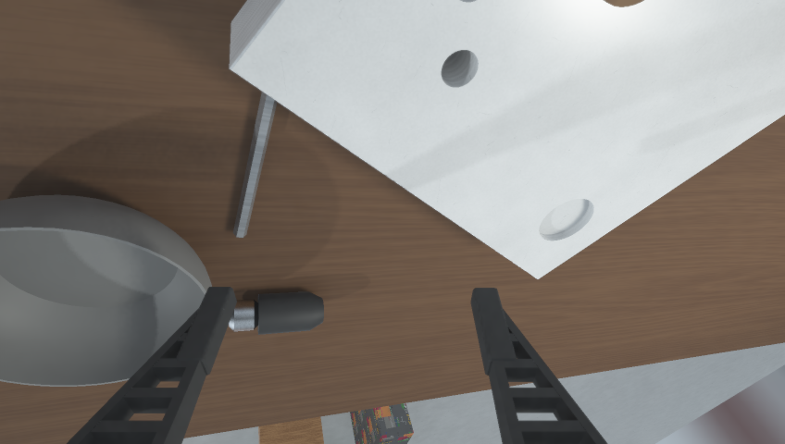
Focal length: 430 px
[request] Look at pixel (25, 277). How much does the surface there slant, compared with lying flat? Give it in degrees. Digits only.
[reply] 0
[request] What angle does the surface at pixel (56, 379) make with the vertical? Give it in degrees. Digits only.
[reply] 2
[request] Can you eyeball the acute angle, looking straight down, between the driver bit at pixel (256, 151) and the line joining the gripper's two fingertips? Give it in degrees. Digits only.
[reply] 69
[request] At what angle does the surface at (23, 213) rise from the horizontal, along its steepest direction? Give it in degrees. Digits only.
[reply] 84
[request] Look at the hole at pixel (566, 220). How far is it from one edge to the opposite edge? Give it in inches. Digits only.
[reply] 1.0
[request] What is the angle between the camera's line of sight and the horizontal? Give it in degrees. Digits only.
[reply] 43
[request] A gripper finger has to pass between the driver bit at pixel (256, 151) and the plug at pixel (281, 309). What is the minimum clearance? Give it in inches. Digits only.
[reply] 1.6
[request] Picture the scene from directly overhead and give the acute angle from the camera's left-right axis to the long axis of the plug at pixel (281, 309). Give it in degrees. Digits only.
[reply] 14
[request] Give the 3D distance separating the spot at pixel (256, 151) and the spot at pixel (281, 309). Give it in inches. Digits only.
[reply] 3.5
